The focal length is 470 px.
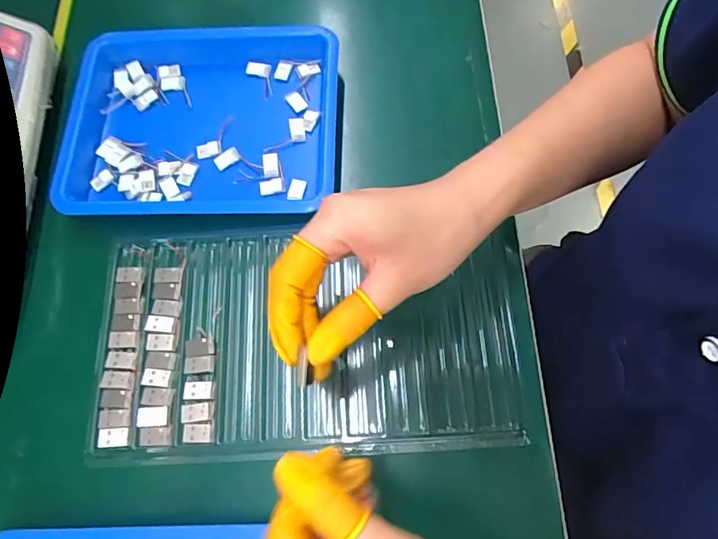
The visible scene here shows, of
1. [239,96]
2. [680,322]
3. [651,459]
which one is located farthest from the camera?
[239,96]

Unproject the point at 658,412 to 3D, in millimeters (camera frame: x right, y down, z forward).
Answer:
(136, 65, 215)

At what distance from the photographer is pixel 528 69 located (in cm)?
158.5

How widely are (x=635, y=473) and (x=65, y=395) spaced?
356mm

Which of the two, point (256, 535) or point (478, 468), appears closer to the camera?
point (256, 535)

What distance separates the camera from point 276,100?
1.318 ft

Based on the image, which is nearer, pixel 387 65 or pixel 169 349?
pixel 169 349

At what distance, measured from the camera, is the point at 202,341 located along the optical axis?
33.4 cm

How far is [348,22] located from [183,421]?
1.169 feet

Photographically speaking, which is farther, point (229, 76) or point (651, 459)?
point (229, 76)

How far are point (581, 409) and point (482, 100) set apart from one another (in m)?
0.26

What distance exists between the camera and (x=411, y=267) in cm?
23.1

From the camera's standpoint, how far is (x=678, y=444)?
0.21m

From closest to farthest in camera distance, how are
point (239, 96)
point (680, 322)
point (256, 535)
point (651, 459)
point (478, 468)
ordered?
point (680, 322)
point (651, 459)
point (256, 535)
point (478, 468)
point (239, 96)

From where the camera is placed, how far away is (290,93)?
0.40 meters

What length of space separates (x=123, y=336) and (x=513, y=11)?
5.287 ft

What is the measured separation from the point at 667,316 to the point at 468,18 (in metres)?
0.33

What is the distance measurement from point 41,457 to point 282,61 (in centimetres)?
35.4

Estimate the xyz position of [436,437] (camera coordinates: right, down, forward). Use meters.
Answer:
(0.051, 0.110, 0.309)

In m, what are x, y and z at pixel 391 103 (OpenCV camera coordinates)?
(0.027, -0.141, 0.401)

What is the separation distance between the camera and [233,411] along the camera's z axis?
0.32m

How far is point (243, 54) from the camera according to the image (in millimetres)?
417

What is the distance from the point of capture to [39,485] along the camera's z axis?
1.045 feet
